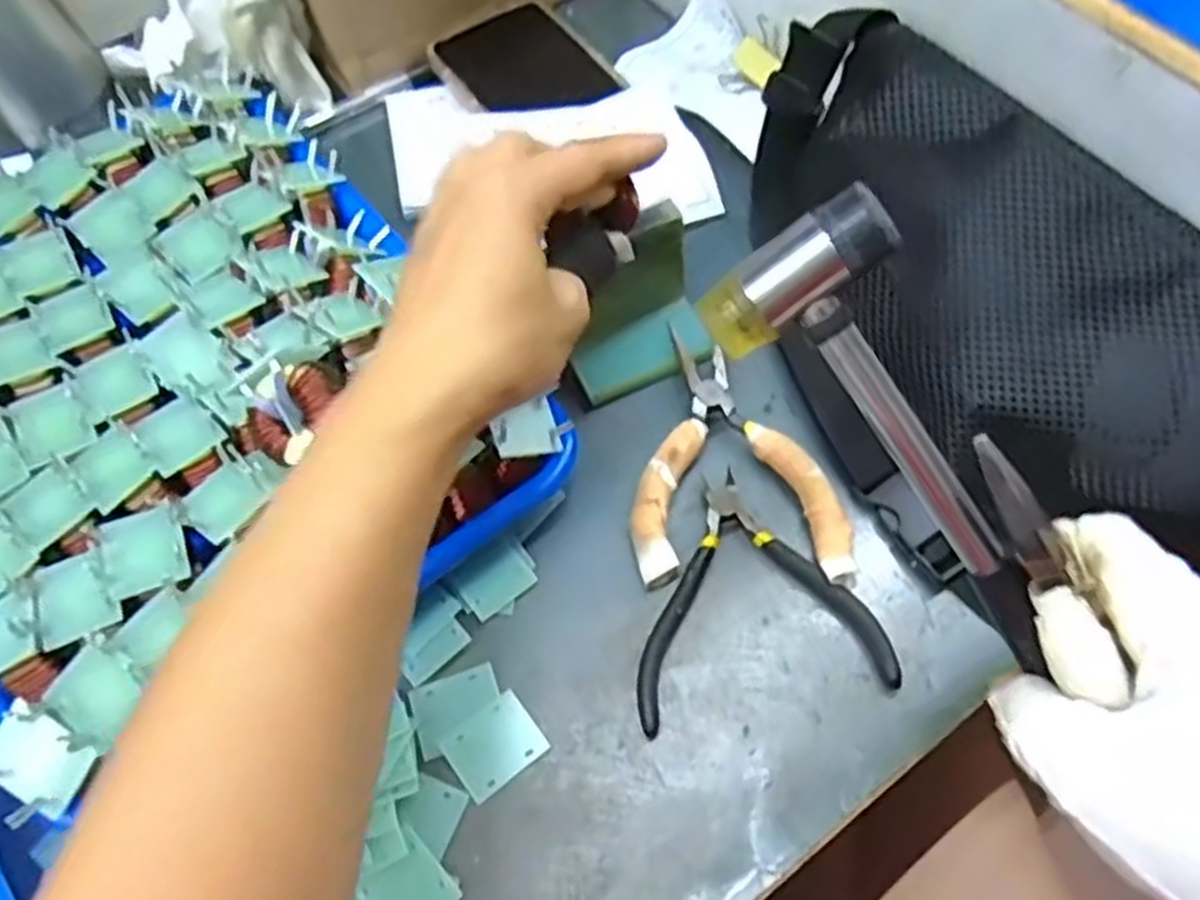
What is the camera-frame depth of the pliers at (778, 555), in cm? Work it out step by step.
Opposite edges: (728, 471), (649, 740)
Actual size across the line of sight ≈ 11.7 cm
Apparent size = √((728 - 649)² + (740 - 471)²) = 280 px
Focal length ≈ 860 px
Depth = focal length · actual size / apparent size = 860 · 11.7 / 280 = 35.9 cm
